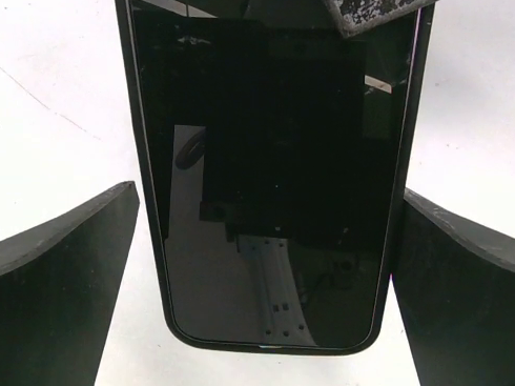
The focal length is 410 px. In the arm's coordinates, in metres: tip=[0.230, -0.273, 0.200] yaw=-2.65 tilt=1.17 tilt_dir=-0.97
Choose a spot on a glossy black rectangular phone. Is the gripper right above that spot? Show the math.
Glossy black rectangular phone: pixel (273, 121)
Where the gripper would land: (257, 194)
Error right in the picture: about 0.015 m
Error up in the picture: about 0.013 m
Picture right, in the arm's axes = (cos(yaw), sin(yaw)) = (cos(-2.65), sin(-2.65)) = (-0.882, -0.472)
Picture up, in the arm's axes = (-sin(yaw), cos(yaw)) = (0.472, -0.882)
Move = error right * picture right + error up * picture up = 0.015 * (-0.882, -0.472) + 0.013 * (0.472, -0.882) = (-0.007, -0.019) m
Goal = tip + move = (0.230, -0.273) + (-0.007, -0.019) = (0.223, -0.292) m
Distance to move = sqrt((-0.007)^2 + (-0.019)^2) = 0.02025 m
Lined up (within 0.02 m)? 0.02025 >= 0.02, so no
